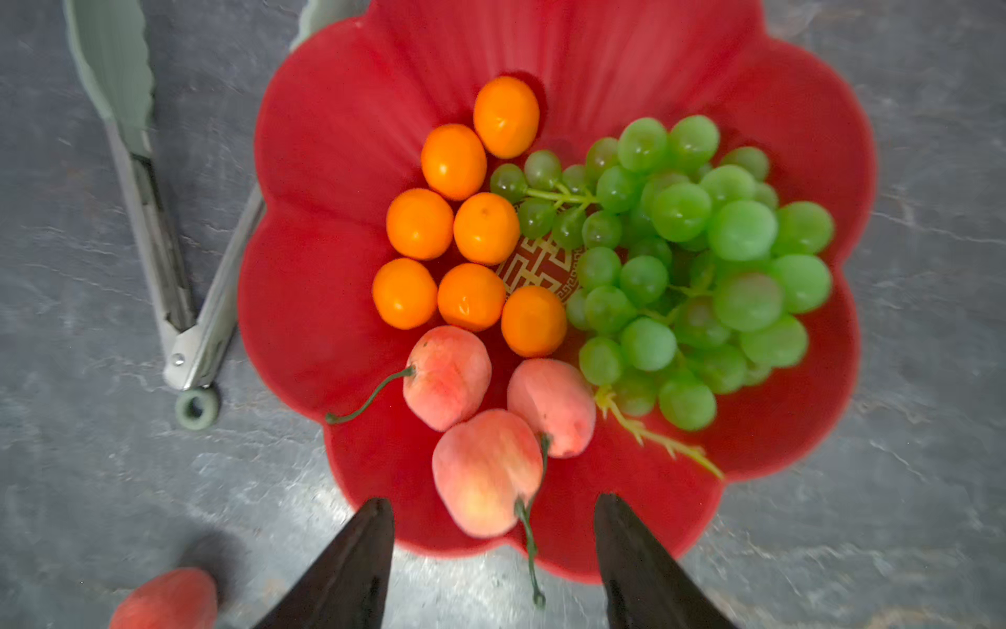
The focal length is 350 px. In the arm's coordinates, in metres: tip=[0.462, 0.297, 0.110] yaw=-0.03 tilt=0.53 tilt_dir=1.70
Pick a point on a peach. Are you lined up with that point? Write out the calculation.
Peach: at (481, 474)
Going straight down, the gripper lands at: (497, 466)
Gap right in the image ≈ -0.006 m
Gap up in the image ≈ -0.002 m
Image right, in the arm's axes = (cos(yaw), sin(yaw)) = (cos(-0.03), sin(-0.03)) = (1.000, -0.030)
Image up, in the arm's axes = (-sin(yaw), cos(yaw)) = (0.030, 1.000)
Move = gap right · image right + gap up · image up = -0.006 · (1.000, -0.030) + (-0.002) · (0.030, 1.000) = (-0.006, -0.002) m
Goal = tip + move = (0.462, 0.297) + (-0.006, -0.002) = (0.456, 0.295) m
Distance to move = √((-0.006)² + (-0.002)²) = 0.006 m
Lined up (within 0.02 m)? 0.006 < 0.02, so yes
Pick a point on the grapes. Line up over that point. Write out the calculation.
Grapes: at (707, 245)
Going straight down, the gripper lands at: (497, 466)
Gap right in the image ≈ 0.077 m
Gap up in the image ≈ 0.074 m
Image right, in the arm's axes = (cos(yaw), sin(yaw)) = (cos(-0.03), sin(-0.03)) = (1.000, -0.030)
Image up, in the arm's axes = (-sin(yaw), cos(yaw)) = (0.030, 1.000)
Move = gap right · image right + gap up · image up = 0.077 · (1.000, -0.030) + 0.074 · (0.030, 1.000) = (0.079, 0.072) m
Goal = tip + move = (0.462, 0.297) + (0.079, 0.072) = (0.541, 0.369) m
Distance to move = √(0.079² + 0.072²) = 0.107 m
Lined up before moving (within 0.02 m)? 0.107 ≥ 0.02, so no
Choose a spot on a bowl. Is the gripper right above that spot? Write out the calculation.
Bowl: at (338, 137)
Going straight down, the gripper lands at: (497, 466)
Gap right in the image ≈ -0.075 m
Gap up in the image ≈ 0.132 m
Image right, in the arm's axes = (cos(yaw), sin(yaw)) = (cos(-0.03), sin(-0.03)) = (1.000, -0.030)
Image up, in the arm's axes = (-sin(yaw), cos(yaw)) = (0.030, 1.000)
Move = gap right · image right + gap up · image up = -0.075 · (1.000, -0.030) + 0.132 · (0.030, 1.000) = (-0.071, 0.134) m
Goal = tip + move = (0.462, 0.297) + (-0.071, 0.134) = (0.391, 0.431) m
Distance to move = √((-0.071)² + 0.134²) = 0.152 m
Lined up (within 0.02 m)? 0.152 ≥ 0.02, so no
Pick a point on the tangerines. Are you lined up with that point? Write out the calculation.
Tangerines: at (484, 229)
Going straight down, the gripper lands at: (497, 466)
Gap right in the image ≈ -0.007 m
Gap up in the image ≈ 0.091 m
Image right, in the arm's axes = (cos(yaw), sin(yaw)) = (cos(-0.03), sin(-0.03)) = (1.000, -0.030)
Image up, in the arm's axes = (-sin(yaw), cos(yaw)) = (0.030, 1.000)
Move = gap right · image right + gap up · image up = -0.007 · (1.000, -0.030) + 0.091 · (0.030, 1.000) = (-0.004, 0.091) m
Goal = tip + move = (0.462, 0.297) + (-0.004, 0.091) = (0.458, 0.388) m
Distance to move = √((-0.004)² + 0.091²) = 0.091 m
Lined up (within 0.02 m)? 0.091 ≥ 0.02, so no
